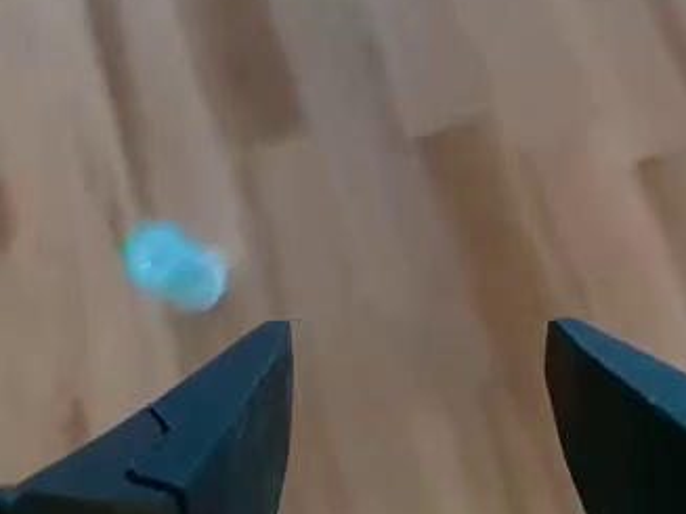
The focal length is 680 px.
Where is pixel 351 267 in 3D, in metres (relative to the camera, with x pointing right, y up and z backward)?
(0.004, -0.005, -0.310)

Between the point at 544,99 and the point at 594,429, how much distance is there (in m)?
0.262

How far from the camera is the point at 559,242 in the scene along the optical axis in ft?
1.018

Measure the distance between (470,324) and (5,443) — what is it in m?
0.209

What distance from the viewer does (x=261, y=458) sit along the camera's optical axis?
0.276 ft

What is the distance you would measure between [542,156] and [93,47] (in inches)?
8.80

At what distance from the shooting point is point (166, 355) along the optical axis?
0.305m

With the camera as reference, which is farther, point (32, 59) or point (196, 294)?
point (32, 59)

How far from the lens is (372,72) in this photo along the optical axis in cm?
32.7

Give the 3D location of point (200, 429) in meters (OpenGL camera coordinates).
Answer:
(-0.014, -0.017, -0.070)

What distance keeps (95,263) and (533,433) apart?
0.209 m

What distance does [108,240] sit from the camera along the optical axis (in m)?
0.314

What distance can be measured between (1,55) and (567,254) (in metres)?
0.288

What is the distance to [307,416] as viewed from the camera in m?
0.299

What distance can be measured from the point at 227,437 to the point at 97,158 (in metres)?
0.280

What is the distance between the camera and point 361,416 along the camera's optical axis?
29.8cm

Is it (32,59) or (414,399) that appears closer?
(414,399)

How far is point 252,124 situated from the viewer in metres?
0.323

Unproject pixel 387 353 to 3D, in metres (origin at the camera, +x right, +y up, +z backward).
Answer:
(0.020, -0.042, -0.303)

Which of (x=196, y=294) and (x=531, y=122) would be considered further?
(x=531, y=122)

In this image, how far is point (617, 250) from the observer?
309 mm
